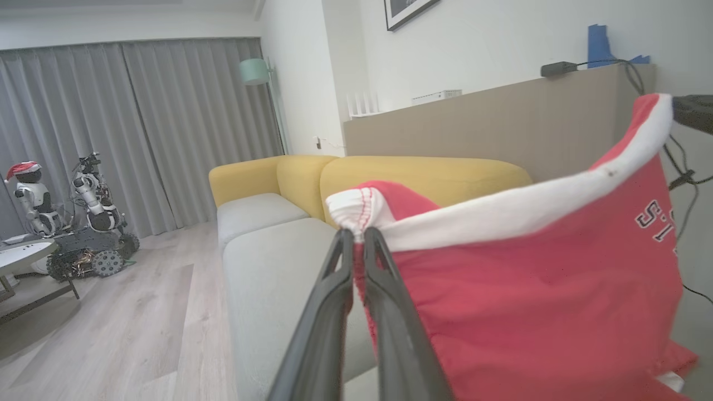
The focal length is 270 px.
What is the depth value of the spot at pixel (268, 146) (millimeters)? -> I'd say 3460 millimeters.
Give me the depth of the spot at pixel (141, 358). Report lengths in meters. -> 1.151 meters from the camera.
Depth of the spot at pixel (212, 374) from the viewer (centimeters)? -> Around 102.6 centimeters.
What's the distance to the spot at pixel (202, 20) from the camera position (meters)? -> 2.836 meters or so.
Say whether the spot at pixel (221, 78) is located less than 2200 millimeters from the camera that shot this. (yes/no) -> No.
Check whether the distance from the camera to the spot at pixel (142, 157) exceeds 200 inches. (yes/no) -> No.
